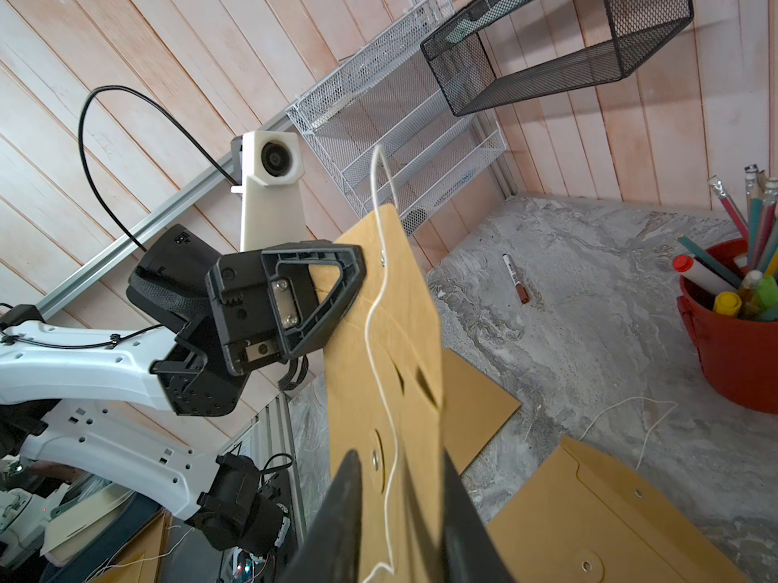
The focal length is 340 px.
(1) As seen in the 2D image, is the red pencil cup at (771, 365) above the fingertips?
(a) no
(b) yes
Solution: (b) yes
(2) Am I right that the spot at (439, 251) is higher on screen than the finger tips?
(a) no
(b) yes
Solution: (b) yes
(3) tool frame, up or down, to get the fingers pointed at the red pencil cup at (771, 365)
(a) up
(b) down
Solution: (b) down
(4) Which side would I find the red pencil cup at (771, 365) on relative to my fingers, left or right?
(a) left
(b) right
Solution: (b) right
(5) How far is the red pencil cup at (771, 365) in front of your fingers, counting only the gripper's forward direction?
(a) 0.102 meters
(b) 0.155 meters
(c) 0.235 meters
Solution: (b) 0.155 meters
